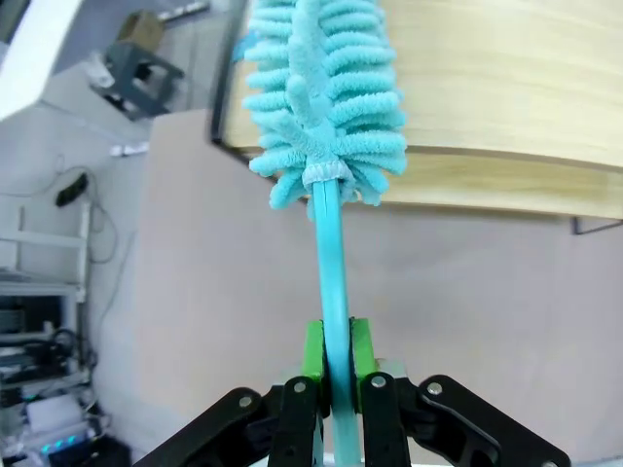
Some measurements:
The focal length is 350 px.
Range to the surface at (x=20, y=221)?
207.6 centimeters.
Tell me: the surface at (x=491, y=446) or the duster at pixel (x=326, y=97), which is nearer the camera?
The surface at (x=491, y=446).
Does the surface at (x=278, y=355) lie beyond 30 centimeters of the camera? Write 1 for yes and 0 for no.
1
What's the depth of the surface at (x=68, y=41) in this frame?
210.0 centimeters.
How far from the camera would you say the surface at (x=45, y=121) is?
210.3 centimeters.
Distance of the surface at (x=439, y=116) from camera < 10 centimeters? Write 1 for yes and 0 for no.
0
